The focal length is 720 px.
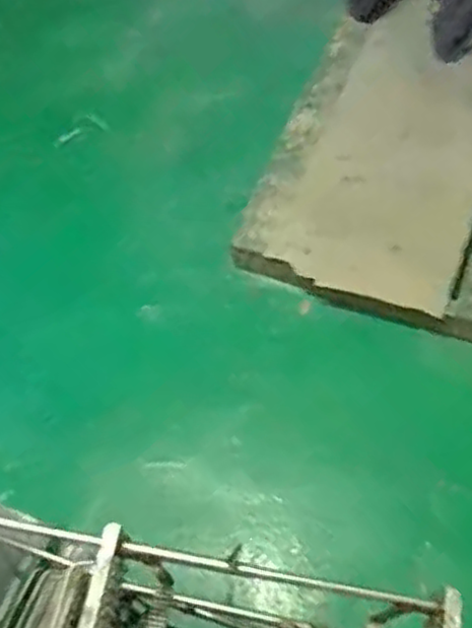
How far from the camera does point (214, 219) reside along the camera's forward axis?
2.142 m

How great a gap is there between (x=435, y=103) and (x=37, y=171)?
1151 millimetres

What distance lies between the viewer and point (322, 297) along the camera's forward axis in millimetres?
1728

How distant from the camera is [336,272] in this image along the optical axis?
1.686m

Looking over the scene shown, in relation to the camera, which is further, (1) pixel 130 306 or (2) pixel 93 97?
(2) pixel 93 97

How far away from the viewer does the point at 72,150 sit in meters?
2.127

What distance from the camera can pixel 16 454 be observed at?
1646 mm

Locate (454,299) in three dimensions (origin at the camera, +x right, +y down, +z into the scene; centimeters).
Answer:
(50.6, -3.2, 165.2)

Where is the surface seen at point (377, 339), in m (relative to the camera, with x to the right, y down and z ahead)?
(0.349, 0.064, 1.771)

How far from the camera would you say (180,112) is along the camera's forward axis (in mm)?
2104

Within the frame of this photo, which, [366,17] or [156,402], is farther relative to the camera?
[366,17]

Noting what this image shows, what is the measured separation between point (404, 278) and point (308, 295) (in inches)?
9.12

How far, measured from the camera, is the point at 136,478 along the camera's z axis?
165.5 cm

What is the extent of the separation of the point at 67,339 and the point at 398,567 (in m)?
0.989

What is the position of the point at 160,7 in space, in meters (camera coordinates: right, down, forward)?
(-0.227, -0.936, 2.267)

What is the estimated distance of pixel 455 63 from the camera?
80.19 inches

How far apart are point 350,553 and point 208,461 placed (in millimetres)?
422

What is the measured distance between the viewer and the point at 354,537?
1.752 m

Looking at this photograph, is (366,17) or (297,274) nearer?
(297,274)

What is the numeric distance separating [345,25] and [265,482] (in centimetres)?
131.7

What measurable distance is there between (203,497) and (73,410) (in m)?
0.364
